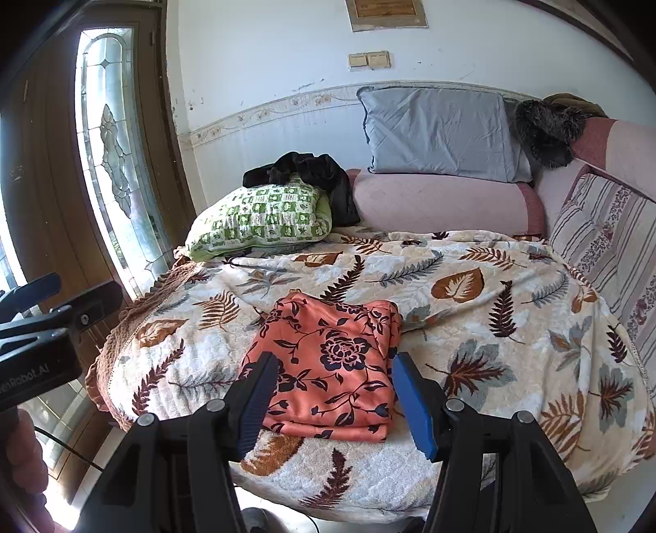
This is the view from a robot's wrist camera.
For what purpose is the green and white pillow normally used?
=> Resting the head
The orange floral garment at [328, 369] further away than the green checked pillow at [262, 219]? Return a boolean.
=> false
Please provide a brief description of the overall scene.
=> The photo shows an indoor seating or sleeping area covered with a leaf-patterned blanket, with a folded orange floral cloth lying on it. Several pillows and cushions, along with some dark fabric items, are arranged around the back and sides. A dark wooden door with decorative glass stands on the left, and black gripper parts with blue tips appear in the foreground.
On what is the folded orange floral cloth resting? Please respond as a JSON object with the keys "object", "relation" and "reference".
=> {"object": "folded orange floral cloth", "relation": "on", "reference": "leaf-patterned blanket"}
